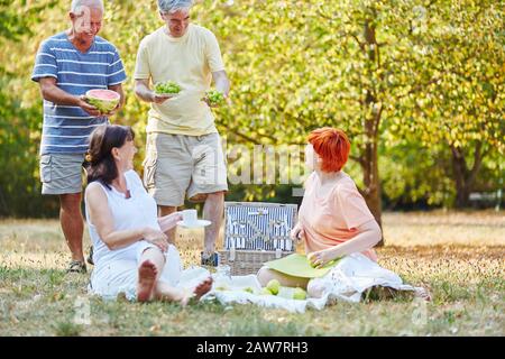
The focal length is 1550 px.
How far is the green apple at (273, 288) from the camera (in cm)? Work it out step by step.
Endpoints: (273, 279), (273, 295)
True size: about 8.9 cm
Size in pixels = 295 - 279 = 16 px
Distance from the camera = focal length * true size / size in pixels = 1550 * 8.9 / 16 = 862.2 cm
